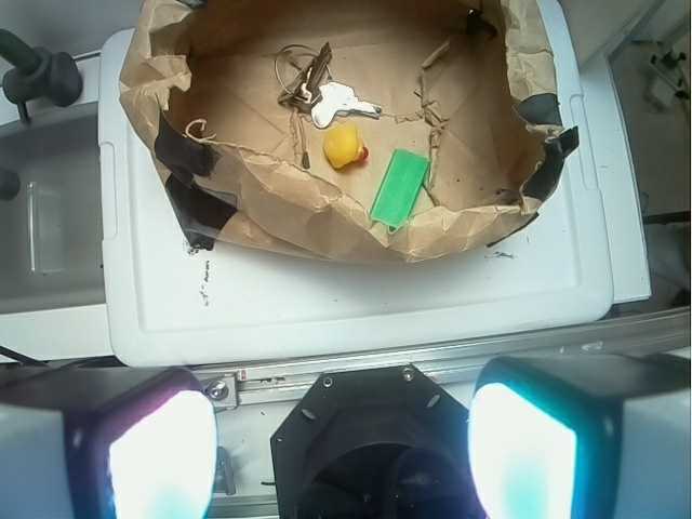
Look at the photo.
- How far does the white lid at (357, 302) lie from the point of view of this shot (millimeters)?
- 283 mm
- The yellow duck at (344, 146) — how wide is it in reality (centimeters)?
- 2.9 cm
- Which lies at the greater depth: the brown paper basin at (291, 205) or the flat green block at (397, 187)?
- the flat green block
